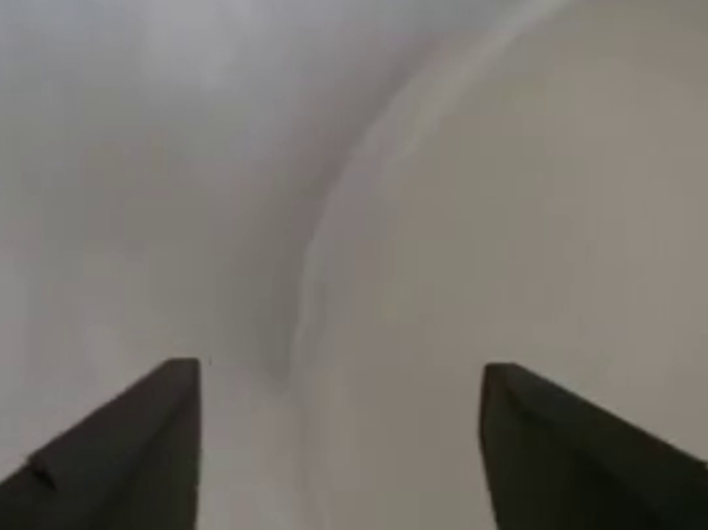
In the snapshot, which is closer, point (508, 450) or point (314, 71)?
point (508, 450)

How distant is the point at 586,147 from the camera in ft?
0.656

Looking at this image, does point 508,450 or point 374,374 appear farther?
point 374,374

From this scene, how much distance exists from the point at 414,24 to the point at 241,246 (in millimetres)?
61

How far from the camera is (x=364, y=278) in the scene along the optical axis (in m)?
0.194

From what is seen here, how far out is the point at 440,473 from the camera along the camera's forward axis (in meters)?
0.211

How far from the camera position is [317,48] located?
0.182 meters

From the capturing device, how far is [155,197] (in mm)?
179

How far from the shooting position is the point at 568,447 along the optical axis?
0.083m

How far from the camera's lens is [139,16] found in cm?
16.8

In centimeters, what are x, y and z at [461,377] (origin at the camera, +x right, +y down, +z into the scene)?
(2.5, 2.7, 21.0)

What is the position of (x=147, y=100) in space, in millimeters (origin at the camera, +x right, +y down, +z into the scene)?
(-43, -34, 173)

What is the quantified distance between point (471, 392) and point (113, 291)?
0.090 m

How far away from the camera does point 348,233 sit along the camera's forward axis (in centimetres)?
18.9

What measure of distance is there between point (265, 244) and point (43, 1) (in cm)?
6.9

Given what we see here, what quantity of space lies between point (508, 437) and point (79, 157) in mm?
112

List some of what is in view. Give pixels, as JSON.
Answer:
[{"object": "cream bowl", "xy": [670, 225]}]
